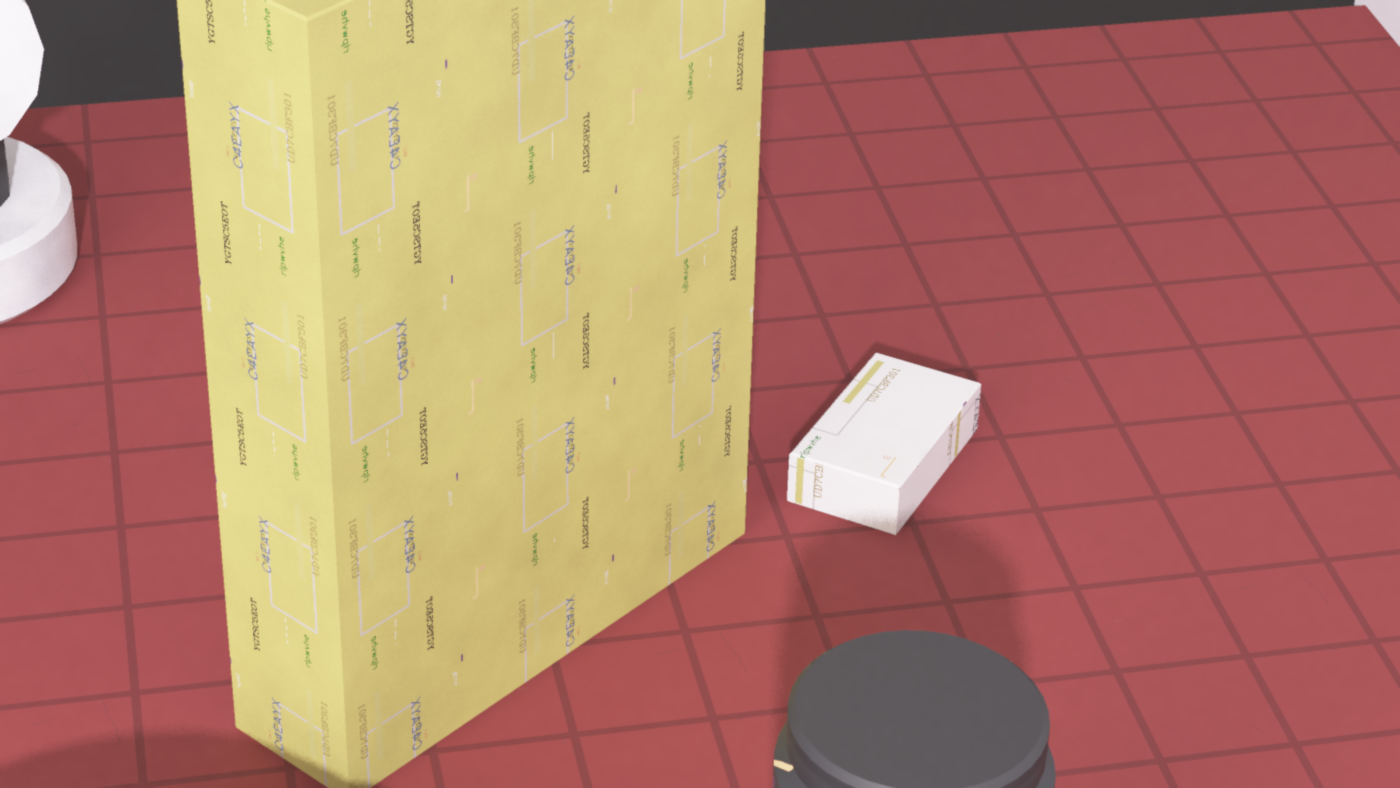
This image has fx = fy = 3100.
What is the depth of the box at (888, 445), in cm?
118.7
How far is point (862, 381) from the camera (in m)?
1.17
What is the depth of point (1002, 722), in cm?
83.8
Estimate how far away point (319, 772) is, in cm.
100.6
